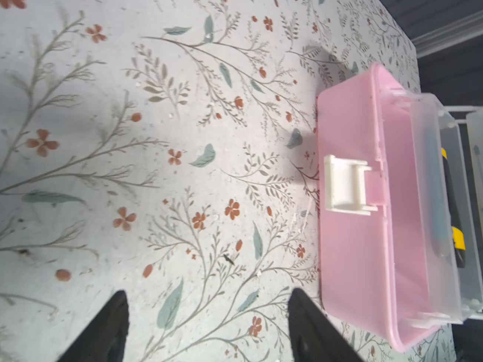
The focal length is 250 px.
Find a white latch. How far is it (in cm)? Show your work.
Location: (345, 181)
Edge pixels: (349, 159), (351, 212)
Apparent size = √((351 - 349)² + (212 - 159)²) = 53 px
Actual size ≈ 4.8 cm
Distance from the camera = focal length × actual size / apparent size = 250 × 4.8 / 53 = 22.6 cm
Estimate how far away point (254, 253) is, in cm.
22.5
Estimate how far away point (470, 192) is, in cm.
32.4
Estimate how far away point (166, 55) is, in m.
0.196
